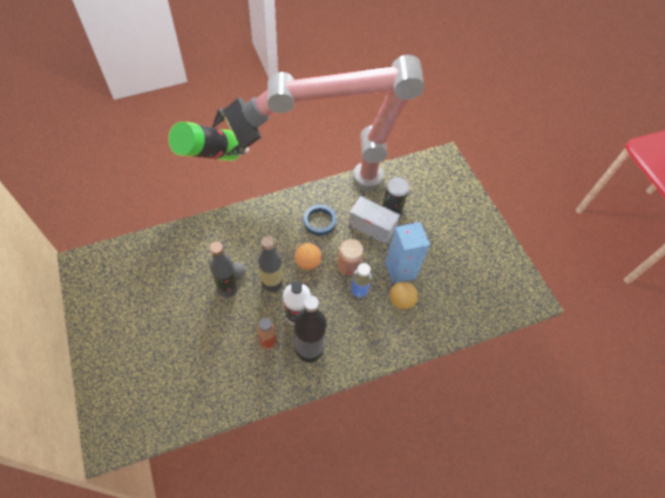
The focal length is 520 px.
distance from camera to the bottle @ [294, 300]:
4 feet
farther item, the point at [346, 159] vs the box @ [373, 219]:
the point at [346, 159]
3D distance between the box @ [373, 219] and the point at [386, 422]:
3 feet
